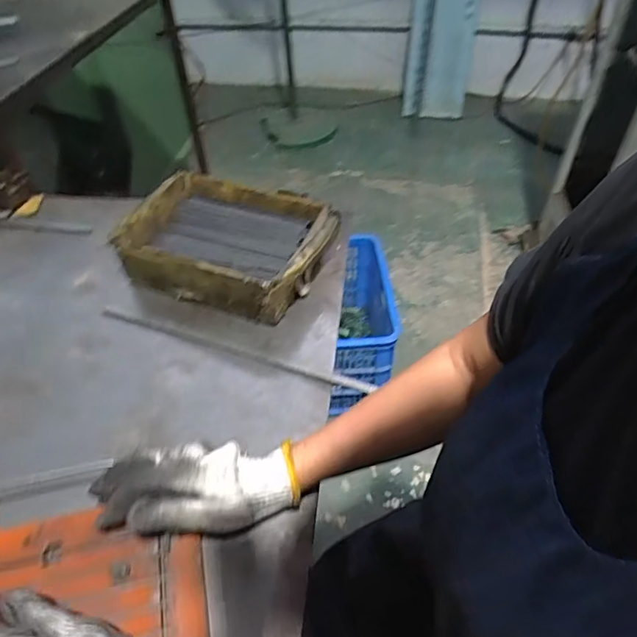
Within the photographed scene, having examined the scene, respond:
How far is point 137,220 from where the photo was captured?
25.34 inches

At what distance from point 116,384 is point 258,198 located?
303mm

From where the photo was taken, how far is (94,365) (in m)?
0.578

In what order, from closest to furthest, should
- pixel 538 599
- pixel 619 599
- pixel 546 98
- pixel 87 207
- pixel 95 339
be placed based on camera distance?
pixel 619 599, pixel 538 599, pixel 95 339, pixel 87 207, pixel 546 98

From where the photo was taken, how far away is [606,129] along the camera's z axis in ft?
4.468

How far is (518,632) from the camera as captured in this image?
0.730 feet

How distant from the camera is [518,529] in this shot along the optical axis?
9.80 inches

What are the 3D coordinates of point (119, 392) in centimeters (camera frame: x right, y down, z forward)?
(-22.2, 8.2, 55.4)

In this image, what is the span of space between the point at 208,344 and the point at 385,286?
0.960 metres

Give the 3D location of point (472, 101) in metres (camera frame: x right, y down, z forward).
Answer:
(0.707, -0.997, 2.280)

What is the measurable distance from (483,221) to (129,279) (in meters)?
1.585

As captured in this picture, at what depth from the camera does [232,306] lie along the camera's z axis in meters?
0.610

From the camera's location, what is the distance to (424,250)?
1.809 metres

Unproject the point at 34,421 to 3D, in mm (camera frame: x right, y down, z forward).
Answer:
(-302, 109, 529)

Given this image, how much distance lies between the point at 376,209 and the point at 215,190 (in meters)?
1.345

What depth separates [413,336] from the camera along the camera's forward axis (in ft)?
5.059

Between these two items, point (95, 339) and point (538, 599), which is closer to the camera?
point (538, 599)

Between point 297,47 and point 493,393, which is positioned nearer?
point 493,393

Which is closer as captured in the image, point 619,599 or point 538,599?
point 619,599

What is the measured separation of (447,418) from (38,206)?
68.4cm

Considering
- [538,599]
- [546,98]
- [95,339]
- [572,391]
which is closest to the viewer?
[538,599]

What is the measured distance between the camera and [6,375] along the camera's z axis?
1.817ft

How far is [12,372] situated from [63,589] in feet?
0.851
